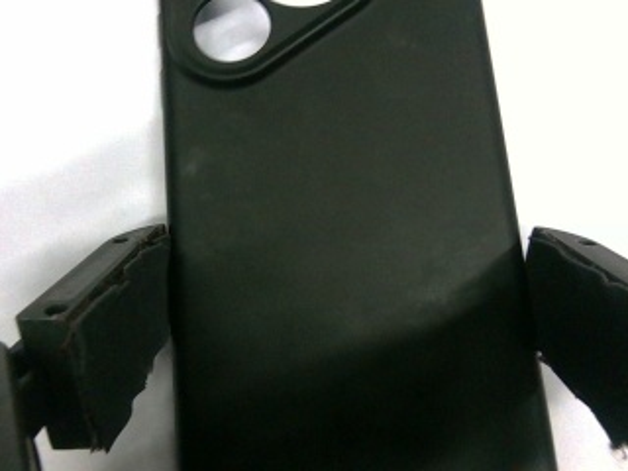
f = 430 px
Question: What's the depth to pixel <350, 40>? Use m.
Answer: about 0.090 metres

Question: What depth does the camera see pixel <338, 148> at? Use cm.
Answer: about 8.8 centimetres

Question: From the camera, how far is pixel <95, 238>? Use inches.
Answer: about 4.0 inches

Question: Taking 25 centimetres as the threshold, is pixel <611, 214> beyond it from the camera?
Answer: no

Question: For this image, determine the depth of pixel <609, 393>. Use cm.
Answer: about 6.9 centimetres

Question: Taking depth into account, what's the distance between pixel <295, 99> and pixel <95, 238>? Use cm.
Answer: about 5.8 centimetres

